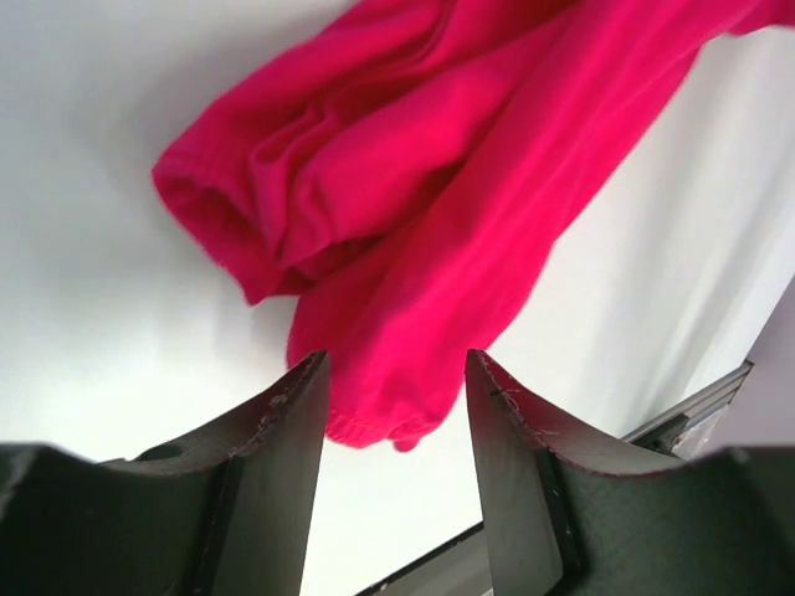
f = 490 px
[request] What's the along-axis gap between the gripper tips and the cloth @ x=395, y=174? No need to be exact.
[reply] approximately 4 centimetres
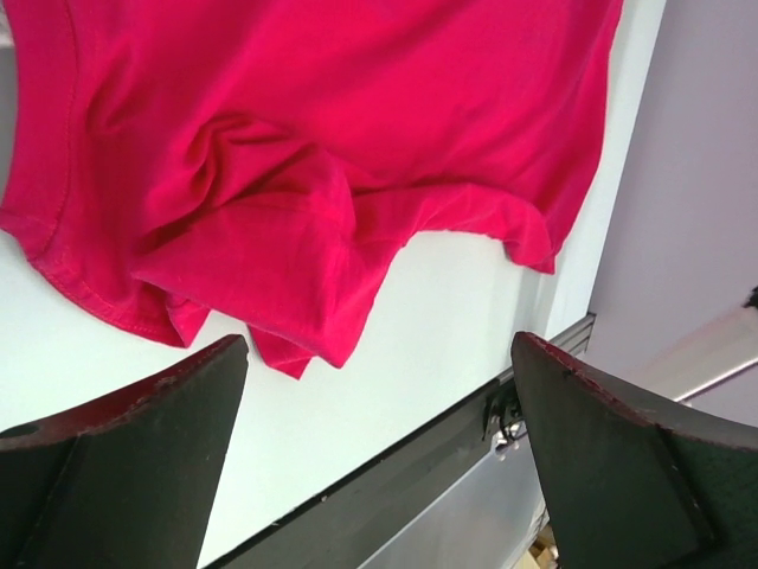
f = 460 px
[request] What's the along-axis gap between the gripper tips and the cloth @ x=238, y=159? No need to be exact.
[reply] approximately 11 centimetres
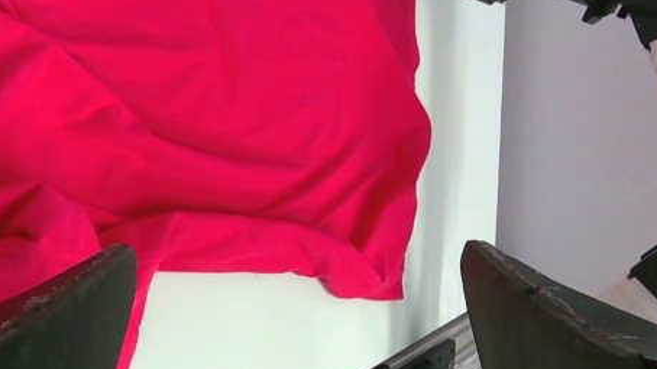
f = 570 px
[request] What's the along-axis gap between the gripper tips and the cloth @ x=106, y=42? No need to be exact.
[reply] approximately 22 centimetres
